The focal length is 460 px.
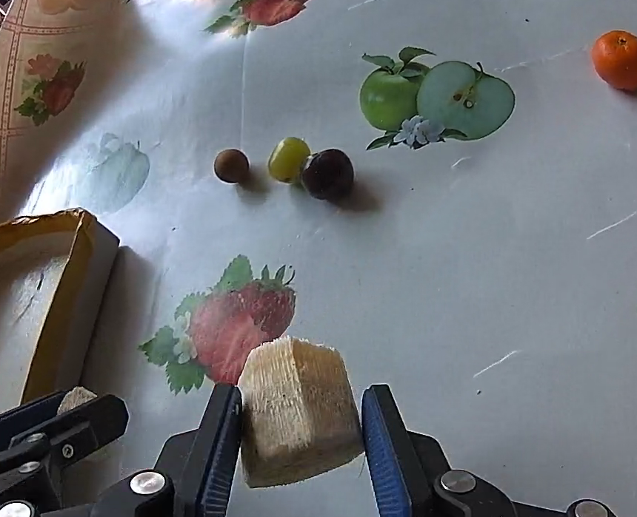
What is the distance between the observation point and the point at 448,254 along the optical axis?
0.20 m

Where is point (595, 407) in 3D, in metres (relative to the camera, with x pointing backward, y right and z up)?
(-0.139, 0.103, -0.053)

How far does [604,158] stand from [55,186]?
0.42 meters

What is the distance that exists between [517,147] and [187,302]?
0.20 m

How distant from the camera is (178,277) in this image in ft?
0.86

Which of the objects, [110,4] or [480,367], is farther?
[110,4]

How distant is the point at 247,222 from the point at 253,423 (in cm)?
16.5

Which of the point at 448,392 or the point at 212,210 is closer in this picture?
the point at 448,392

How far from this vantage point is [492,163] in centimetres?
21.7

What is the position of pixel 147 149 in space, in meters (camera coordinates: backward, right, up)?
(-0.326, -0.130, 0.085)

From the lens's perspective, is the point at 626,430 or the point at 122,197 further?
the point at 122,197

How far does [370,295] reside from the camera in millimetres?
207

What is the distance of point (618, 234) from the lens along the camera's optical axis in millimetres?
170

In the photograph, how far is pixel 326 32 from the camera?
299 millimetres

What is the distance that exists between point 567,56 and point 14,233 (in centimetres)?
41.9

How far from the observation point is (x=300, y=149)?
0.816 feet

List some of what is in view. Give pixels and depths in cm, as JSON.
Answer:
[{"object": "pale fruit wedge", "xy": [298, 410], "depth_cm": 10.7}]

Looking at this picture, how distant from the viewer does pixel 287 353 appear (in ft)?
0.39
